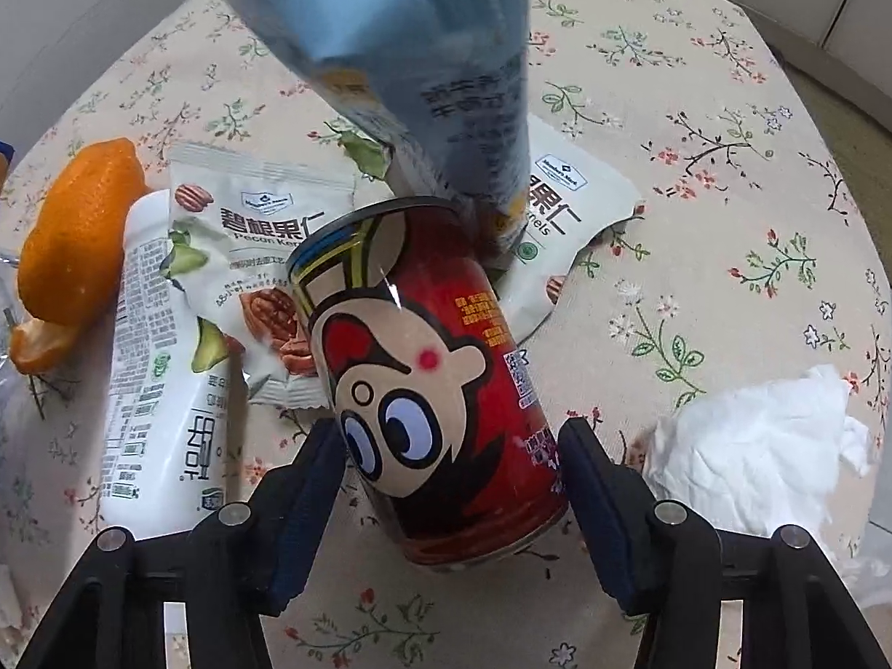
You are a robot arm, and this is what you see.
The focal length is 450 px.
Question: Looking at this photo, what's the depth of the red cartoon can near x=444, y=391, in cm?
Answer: Around 9.3 cm.

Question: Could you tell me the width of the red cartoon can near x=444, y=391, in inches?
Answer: roughly 1.8 in

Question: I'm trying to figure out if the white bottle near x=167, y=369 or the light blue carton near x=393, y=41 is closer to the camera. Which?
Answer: The light blue carton.

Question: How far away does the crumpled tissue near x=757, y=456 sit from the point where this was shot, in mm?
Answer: 89 mm, roughly.

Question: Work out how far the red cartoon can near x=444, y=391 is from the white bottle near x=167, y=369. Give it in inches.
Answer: About 4.0 in, straight-line.

